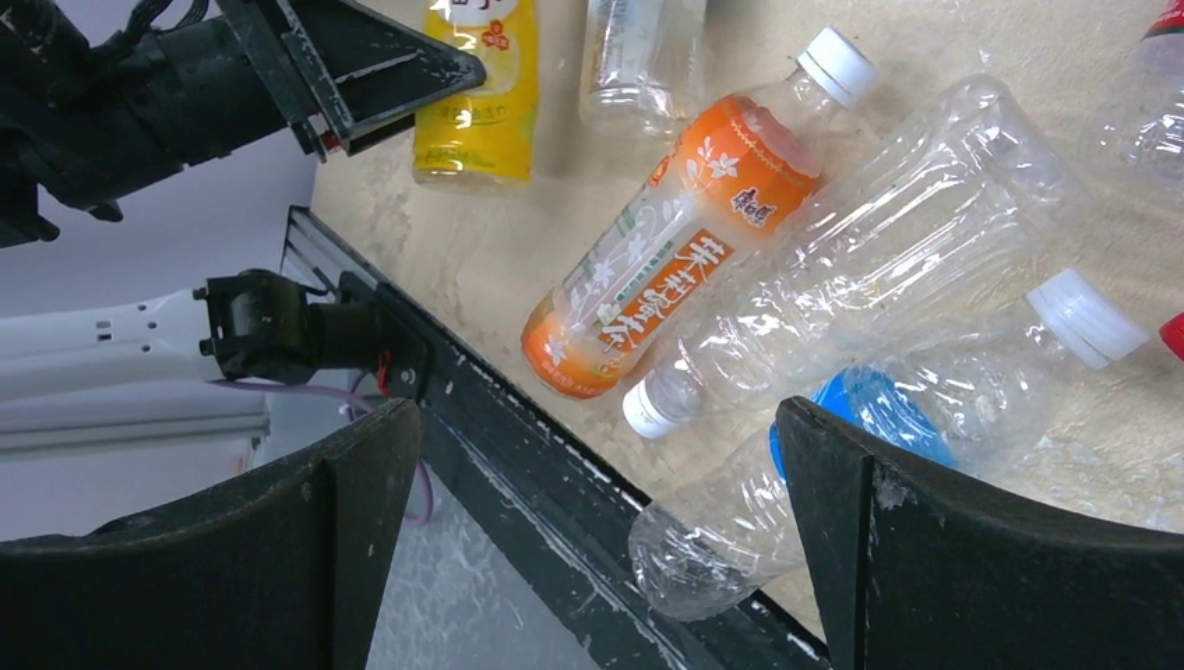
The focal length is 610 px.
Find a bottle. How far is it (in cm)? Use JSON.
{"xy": [737, 175], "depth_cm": 25.0}
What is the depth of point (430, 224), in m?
0.54
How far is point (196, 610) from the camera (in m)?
0.07
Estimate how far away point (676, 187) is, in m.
0.27
